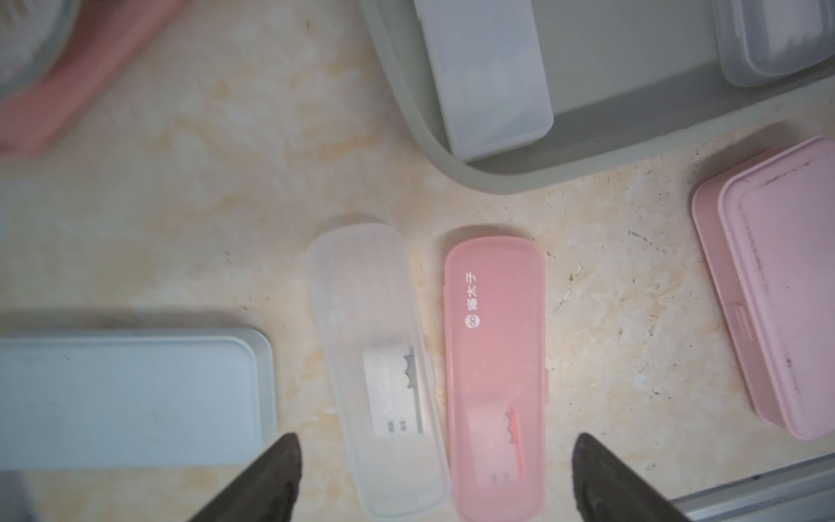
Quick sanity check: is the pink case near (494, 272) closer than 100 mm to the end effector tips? No.
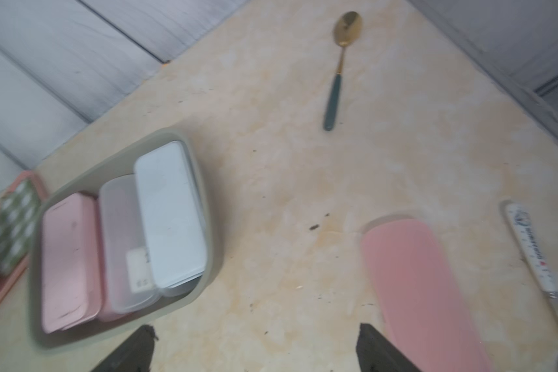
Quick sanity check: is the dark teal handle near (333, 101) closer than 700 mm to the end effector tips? Yes.
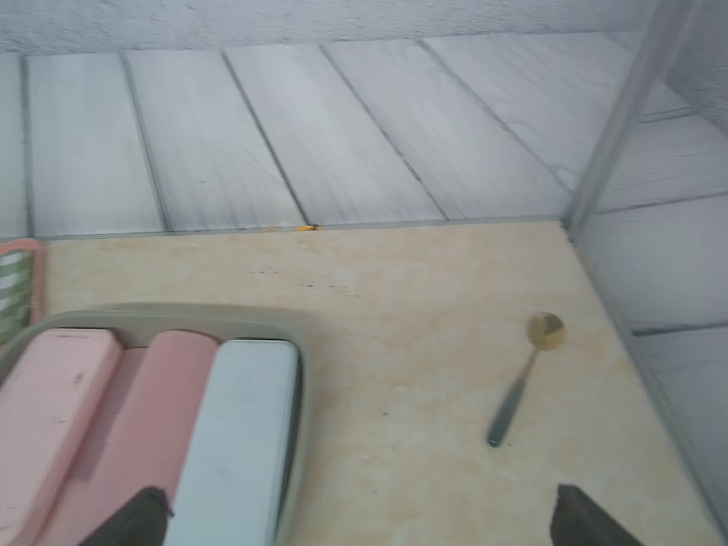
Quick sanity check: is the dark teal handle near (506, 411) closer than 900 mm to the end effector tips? Yes.
